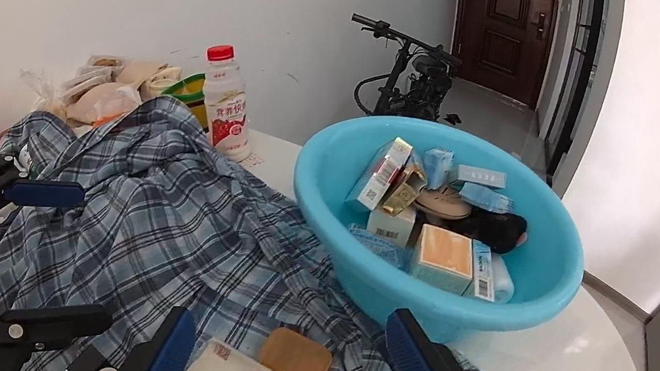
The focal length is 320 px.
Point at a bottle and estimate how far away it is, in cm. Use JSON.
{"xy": [227, 108], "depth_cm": 45.0}
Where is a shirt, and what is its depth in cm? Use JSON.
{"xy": [166, 233], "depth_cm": 36.2}
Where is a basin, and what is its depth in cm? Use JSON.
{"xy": [439, 222], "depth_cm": 32.9}
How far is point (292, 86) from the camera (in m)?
1.27
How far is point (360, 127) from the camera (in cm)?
35.9
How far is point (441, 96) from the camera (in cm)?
169.4
